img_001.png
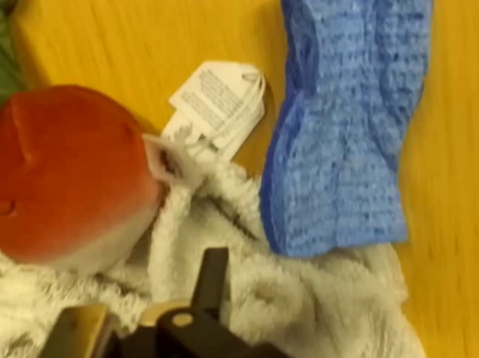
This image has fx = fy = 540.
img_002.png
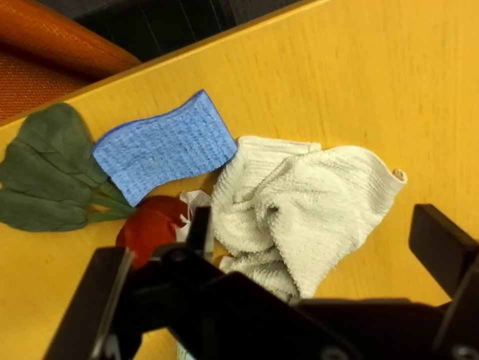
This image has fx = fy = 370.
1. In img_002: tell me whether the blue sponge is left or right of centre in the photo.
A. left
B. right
A
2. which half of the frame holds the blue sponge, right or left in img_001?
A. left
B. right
B
